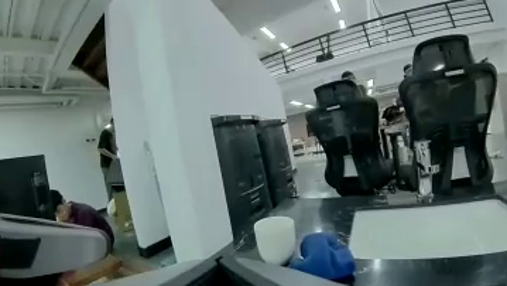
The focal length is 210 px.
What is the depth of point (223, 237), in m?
1.03
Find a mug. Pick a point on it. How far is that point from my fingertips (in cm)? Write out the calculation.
Where the fingertips would meet: pixel (210, 255), depth: about 10.7 cm
Mug: pixel (274, 238), depth: about 38.5 cm
Forward = object depth - fingertip depth = 38.5 - 10.7 = 27.8 cm
Right of the fingertips: about 10.4 cm
Down from the fingertips: about 10.5 cm
Distance = sqrt(forward^2 + right^2 + down^2) = sqrt(27.8^2 + 10.4^2 + 10.5^2) = 31.5 cm
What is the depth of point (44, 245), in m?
0.11
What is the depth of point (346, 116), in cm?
126.4
